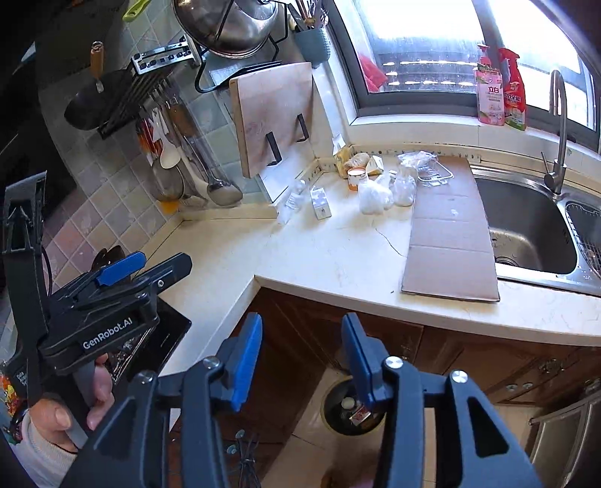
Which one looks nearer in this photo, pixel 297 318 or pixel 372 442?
pixel 297 318

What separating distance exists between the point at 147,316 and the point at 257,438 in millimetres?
748

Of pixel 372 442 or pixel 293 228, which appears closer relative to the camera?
pixel 293 228

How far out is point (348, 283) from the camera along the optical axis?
379 millimetres

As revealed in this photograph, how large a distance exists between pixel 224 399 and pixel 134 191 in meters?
0.89

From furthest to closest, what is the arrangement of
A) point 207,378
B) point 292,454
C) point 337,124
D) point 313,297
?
point 292,454
point 337,124
point 313,297
point 207,378

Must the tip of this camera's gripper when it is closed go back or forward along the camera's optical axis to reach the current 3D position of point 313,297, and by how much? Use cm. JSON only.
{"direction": "forward", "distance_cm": 28.1}

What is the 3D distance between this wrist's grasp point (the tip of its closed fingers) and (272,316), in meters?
0.46

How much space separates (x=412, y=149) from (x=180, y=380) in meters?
0.78

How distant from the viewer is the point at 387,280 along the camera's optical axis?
0.35 m

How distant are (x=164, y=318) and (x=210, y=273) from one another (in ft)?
0.54

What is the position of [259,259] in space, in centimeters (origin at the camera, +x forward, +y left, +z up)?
(50.3, 9.2, -0.3)

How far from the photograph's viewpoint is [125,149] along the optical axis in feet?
1.90

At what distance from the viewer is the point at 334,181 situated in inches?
25.18

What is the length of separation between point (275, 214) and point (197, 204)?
11.95 inches

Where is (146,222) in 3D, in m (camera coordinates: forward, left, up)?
(0.723, 0.587, 0.137)

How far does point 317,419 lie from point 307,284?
2.576 feet

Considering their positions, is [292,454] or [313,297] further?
[292,454]

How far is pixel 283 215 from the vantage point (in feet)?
1.89

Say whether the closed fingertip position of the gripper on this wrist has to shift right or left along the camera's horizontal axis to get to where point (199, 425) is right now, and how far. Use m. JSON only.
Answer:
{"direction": "left", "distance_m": 0.029}

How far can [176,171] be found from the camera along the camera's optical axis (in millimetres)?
556

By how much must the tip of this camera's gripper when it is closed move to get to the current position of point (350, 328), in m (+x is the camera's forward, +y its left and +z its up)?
(-0.026, -0.022, 0.003)

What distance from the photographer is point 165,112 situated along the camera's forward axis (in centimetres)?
42.2

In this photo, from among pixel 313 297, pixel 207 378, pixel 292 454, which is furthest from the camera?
pixel 292 454

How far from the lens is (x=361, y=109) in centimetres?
69.5

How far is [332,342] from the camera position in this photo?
61.5cm

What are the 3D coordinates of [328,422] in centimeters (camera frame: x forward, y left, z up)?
(63.9, -9.3, -56.6)
